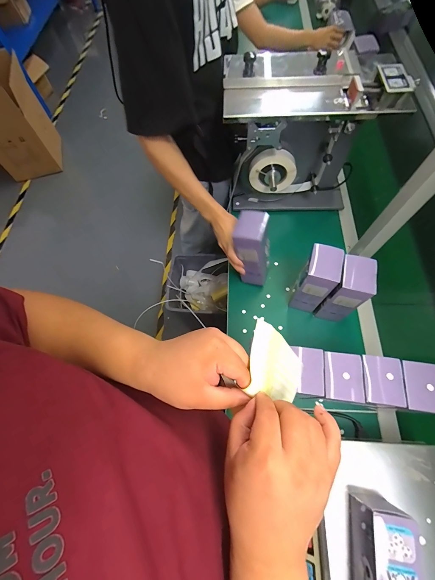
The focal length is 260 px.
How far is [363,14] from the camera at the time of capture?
1.35 metres

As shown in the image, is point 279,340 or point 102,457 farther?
point 279,340

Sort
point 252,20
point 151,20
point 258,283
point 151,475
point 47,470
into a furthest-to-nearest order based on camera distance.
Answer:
point 252,20 > point 258,283 > point 151,20 > point 151,475 > point 47,470

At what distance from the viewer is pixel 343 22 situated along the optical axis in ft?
3.77

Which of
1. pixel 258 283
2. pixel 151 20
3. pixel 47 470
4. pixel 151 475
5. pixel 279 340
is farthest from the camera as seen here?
pixel 258 283

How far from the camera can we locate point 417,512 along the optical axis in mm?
438

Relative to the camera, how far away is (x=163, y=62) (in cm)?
50.8

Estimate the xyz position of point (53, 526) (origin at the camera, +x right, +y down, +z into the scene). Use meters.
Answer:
(-0.103, 0.149, 0.162)

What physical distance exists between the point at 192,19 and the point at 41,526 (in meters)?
0.75

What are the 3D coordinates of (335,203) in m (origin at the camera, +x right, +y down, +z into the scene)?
(0.370, -0.272, 0.809)

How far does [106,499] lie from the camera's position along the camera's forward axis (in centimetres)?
19.2

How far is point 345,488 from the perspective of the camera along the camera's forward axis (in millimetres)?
477

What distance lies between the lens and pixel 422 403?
0.43 meters

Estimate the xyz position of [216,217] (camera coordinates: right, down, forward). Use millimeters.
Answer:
(-4, -180, 639)

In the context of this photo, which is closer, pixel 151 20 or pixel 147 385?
pixel 147 385

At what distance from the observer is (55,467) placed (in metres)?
0.18

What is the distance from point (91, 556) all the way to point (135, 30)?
0.67 metres

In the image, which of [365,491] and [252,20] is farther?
[252,20]

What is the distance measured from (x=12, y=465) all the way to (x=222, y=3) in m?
0.90

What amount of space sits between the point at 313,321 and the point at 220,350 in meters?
0.48

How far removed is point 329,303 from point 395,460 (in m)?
0.31

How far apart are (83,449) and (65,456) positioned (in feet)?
0.04

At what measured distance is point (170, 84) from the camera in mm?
553
